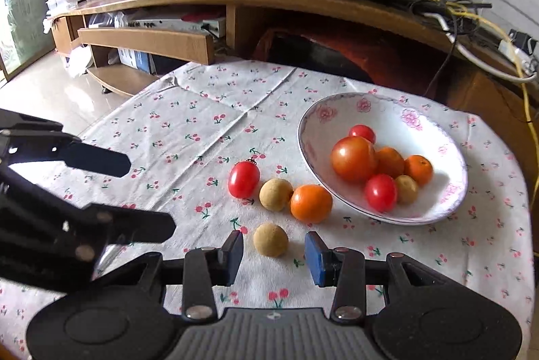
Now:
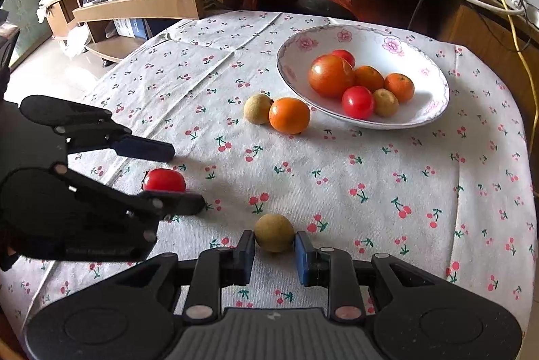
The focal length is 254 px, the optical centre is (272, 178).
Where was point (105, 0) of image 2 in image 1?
[112, 25]
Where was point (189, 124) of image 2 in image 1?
[199, 198]
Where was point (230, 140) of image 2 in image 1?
[245, 224]
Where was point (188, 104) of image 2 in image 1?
[198, 173]
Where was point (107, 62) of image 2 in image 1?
[106, 90]
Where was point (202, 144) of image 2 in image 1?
[216, 225]
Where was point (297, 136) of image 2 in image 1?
[316, 224]
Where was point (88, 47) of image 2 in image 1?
[89, 70]
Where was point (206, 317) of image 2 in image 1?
on the gripper
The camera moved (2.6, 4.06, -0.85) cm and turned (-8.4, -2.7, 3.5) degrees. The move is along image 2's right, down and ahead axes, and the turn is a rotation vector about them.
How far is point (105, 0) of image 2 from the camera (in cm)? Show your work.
Match in image 1: (112, 25)
Lens distortion: too large to triangulate
Depth ≈ 45.9 cm
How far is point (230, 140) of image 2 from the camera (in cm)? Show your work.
Match in image 1: (245, 224)
Lens distortion: small
Without the rotation = (245, 224) rotated by (8.4, 2.7, -3.5) degrees = (259, 187)
Disparity in y = 187 − 140 = 47 px
Pixels from centre = 187 − 178 = 9 px
Depth = (focal length × move down − pixels from centre × move ahead) / disparity = (254 × 4.06 − 9 × (-0.85)) / 47 = (1031.24 − (-7.65)) / 47 = 1038.89 / 47 = 22.1 cm
